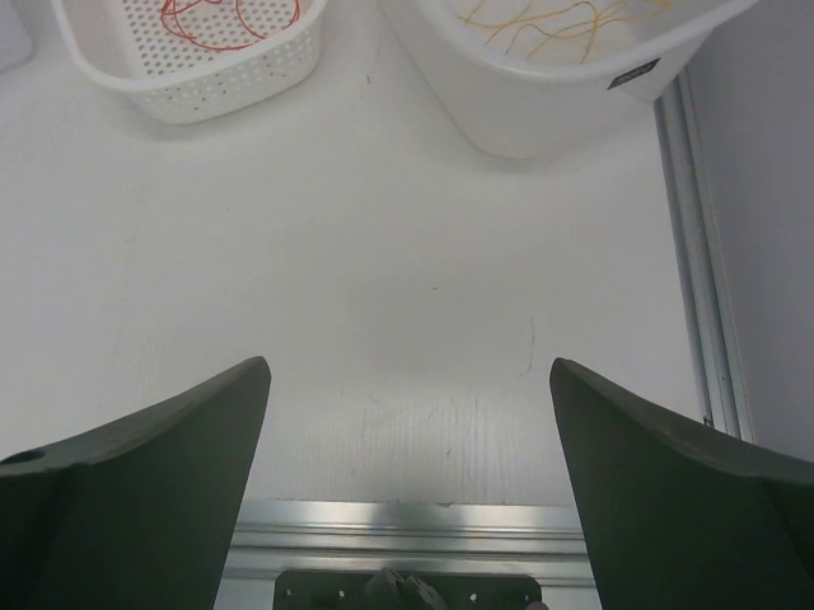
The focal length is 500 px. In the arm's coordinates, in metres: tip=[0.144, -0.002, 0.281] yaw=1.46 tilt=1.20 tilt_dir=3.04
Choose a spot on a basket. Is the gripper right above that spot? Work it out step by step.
Basket: pixel (179, 81)
Spot straight below the gripper: (410, 436)
Gap right in the image: about -0.196 m
Gap up in the image: about 0.285 m
Image right, in the arm's axes = (cos(yaw), sin(yaw)) = (cos(1.46), sin(1.46)) = (0.111, 0.994)
Image up, in the arm's axes = (-sin(yaw), cos(yaw)) = (-0.994, 0.111)
Move = gap right * image right + gap up * image up = -0.196 * (0.111, 0.994) + 0.285 * (-0.994, 0.111) = (-0.305, -0.163) m
Target = tip + move = (0.144, -0.002) + (-0.305, -0.163) = (-0.161, -0.165) m
Distance to move = sqrt((-0.305)^2 + (-0.163)^2) = 0.346 m
Lined up (within 0.02 m)? 0.346 >= 0.02, so no
